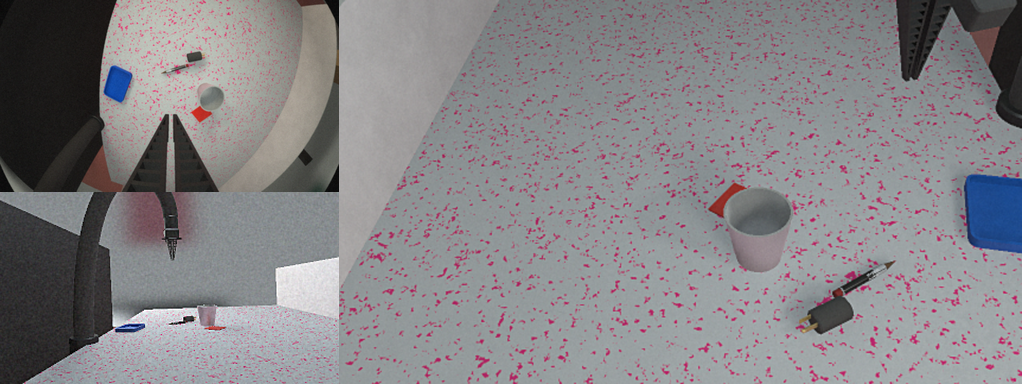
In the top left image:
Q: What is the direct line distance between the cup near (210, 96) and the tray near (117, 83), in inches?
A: ~13.2 inches
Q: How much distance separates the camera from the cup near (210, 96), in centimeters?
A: ~38.4 centimeters
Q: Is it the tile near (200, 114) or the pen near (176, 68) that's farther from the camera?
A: the tile
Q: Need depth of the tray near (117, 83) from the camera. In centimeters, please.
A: ~37.8 centimeters
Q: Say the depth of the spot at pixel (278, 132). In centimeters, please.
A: ~40.8 centimeters
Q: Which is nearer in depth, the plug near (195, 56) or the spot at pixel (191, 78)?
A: the plug near (195, 56)
